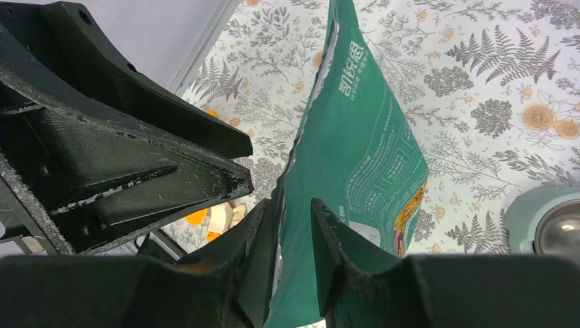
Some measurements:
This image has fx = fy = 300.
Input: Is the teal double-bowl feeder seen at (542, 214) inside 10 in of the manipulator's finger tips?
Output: No
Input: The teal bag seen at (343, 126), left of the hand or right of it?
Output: Looks like right.
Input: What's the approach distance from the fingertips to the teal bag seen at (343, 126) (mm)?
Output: Looks like 65 mm.
